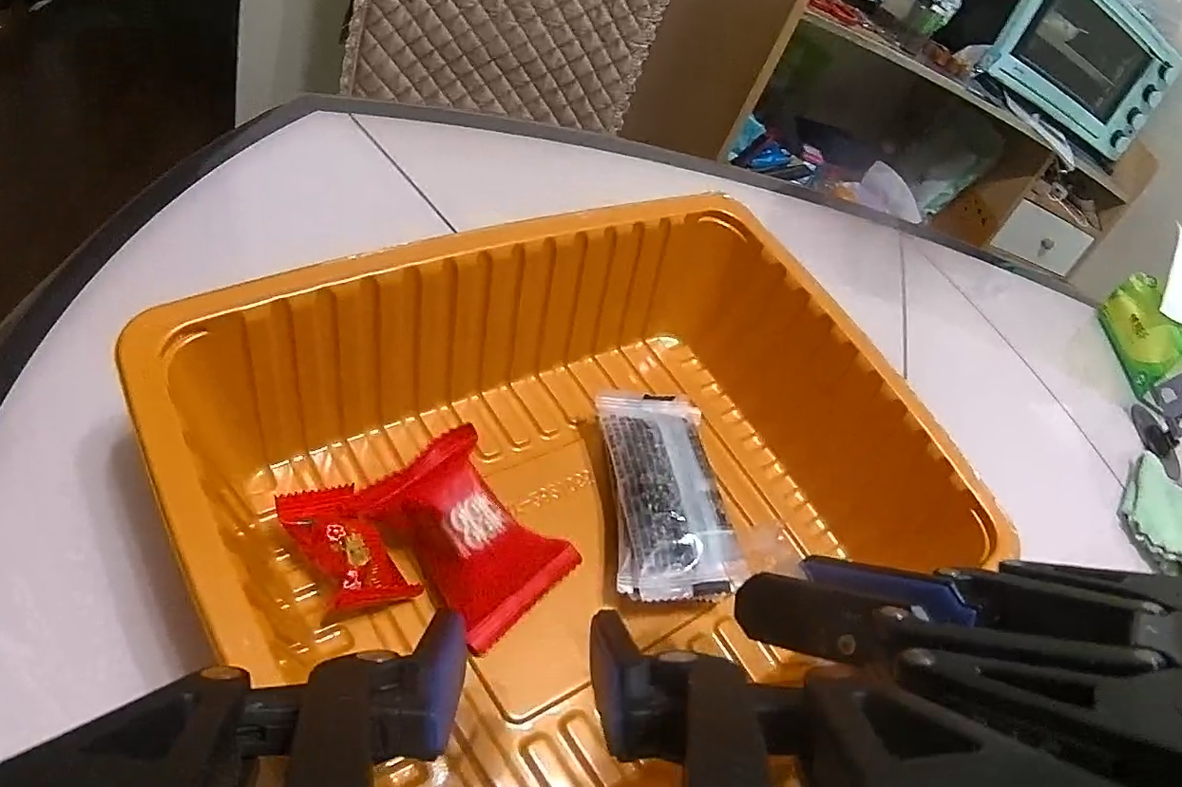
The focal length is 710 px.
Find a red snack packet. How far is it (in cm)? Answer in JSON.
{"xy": [488, 565], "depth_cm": 22.2}
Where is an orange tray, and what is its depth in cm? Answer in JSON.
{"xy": [314, 376], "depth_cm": 23.3}
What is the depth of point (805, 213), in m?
0.47
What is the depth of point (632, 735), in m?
0.10
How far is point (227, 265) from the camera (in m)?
0.30
